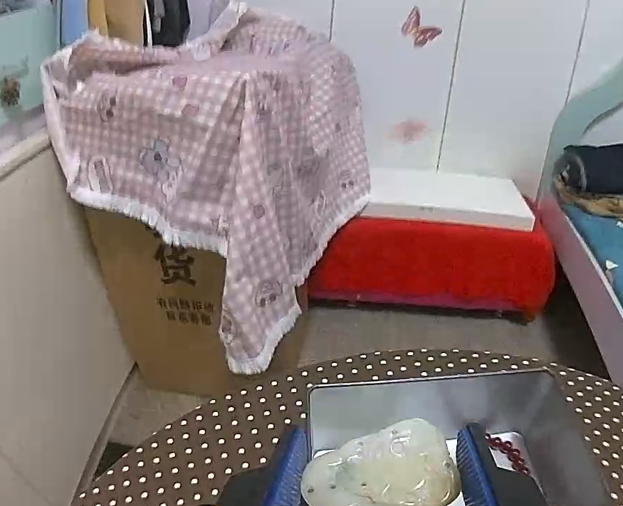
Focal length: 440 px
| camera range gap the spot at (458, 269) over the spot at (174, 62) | 29.5cm |
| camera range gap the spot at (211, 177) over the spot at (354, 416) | 51.9cm |
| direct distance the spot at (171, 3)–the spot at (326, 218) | 82.1cm |
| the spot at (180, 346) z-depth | 109.9cm |
